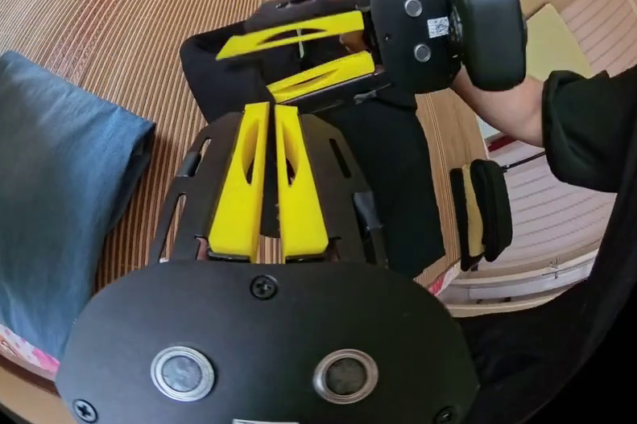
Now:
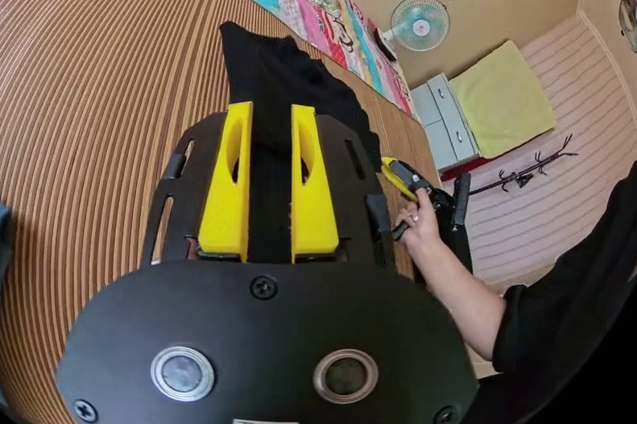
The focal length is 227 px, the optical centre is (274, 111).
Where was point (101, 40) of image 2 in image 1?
[201, 21]
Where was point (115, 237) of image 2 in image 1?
hidden
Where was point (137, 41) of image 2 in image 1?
[227, 20]
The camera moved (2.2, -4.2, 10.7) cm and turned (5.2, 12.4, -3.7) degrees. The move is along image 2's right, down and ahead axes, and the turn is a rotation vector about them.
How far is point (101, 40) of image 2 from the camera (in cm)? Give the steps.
Same point in image 1: (201, 21)
Lens distortion: too large to triangulate
Depth ~ 21.5 cm
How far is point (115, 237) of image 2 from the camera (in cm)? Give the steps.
Same point in image 1: hidden, so can't triangulate
Depth ~ 15.4 cm
